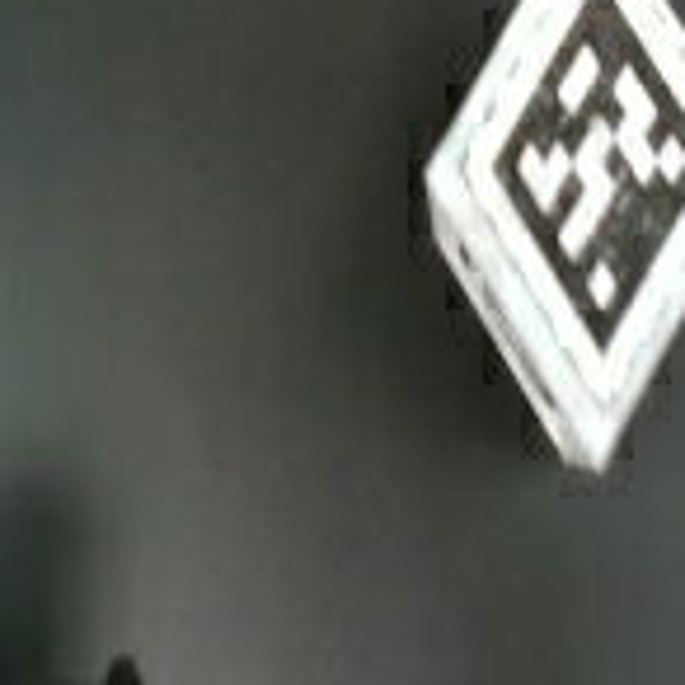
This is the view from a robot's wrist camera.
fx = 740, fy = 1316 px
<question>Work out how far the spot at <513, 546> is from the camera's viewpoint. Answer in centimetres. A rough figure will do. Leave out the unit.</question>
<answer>12</answer>
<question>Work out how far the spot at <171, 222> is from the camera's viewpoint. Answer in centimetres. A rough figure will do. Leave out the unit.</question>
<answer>13</answer>
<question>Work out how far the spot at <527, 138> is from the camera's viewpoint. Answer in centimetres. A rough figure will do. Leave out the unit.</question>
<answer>9</answer>
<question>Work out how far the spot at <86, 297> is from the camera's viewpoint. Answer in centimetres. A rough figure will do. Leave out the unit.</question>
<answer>13</answer>
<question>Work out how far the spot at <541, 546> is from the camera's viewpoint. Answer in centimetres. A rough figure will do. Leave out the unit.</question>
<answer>12</answer>
